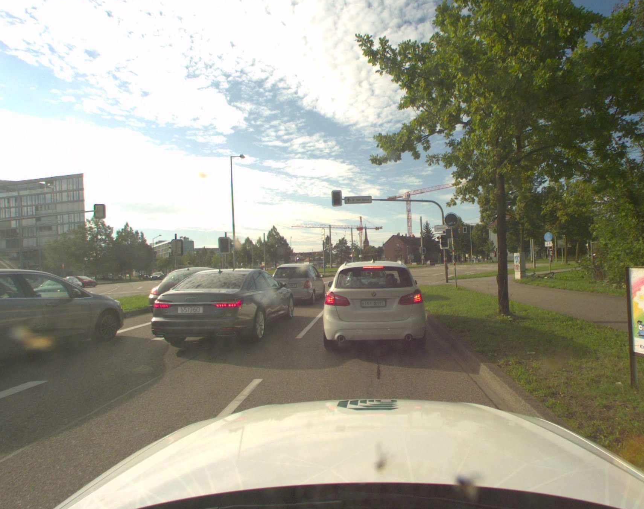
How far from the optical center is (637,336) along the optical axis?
331 centimetres

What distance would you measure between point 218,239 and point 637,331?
20.8 m

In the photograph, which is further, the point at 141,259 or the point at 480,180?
the point at 141,259

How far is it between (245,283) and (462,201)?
6317mm

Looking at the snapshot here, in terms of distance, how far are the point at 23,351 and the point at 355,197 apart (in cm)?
1921

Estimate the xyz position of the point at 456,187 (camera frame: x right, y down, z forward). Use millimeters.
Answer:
(3861, -1876, 10010)

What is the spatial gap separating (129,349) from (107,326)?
5.35 ft

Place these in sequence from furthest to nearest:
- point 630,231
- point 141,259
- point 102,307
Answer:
point 141,259
point 630,231
point 102,307

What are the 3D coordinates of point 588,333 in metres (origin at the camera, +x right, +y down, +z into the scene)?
(4.64, 1.34, 5.81)

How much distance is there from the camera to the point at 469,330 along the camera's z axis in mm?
6589

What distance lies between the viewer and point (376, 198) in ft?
76.3

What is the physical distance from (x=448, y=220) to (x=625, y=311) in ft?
45.2

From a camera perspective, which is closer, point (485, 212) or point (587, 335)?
point (587, 335)

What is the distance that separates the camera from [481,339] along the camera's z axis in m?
5.74

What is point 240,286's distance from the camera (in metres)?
7.34

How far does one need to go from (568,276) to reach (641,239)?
10948 millimetres

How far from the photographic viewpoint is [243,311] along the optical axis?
22.0ft

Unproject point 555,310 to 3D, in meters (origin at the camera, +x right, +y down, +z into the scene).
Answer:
(5.74, 1.35, 8.29)

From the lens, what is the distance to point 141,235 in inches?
3334

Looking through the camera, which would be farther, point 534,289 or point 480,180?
point 534,289

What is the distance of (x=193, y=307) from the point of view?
6771 millimetres

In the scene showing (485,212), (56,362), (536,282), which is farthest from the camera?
(485,212)

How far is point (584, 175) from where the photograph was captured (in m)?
7.92
